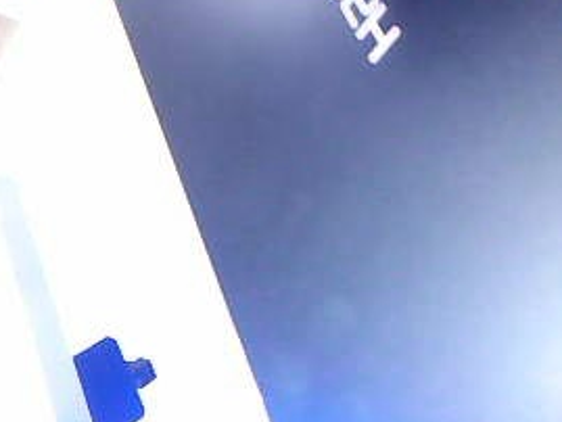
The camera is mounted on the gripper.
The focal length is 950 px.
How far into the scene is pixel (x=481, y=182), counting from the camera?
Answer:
18.3 centimetres
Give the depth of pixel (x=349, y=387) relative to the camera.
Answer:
20.1 centimetres
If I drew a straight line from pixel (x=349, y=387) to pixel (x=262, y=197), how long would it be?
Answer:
5.6 centimetres
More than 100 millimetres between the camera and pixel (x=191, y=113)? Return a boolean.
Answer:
true
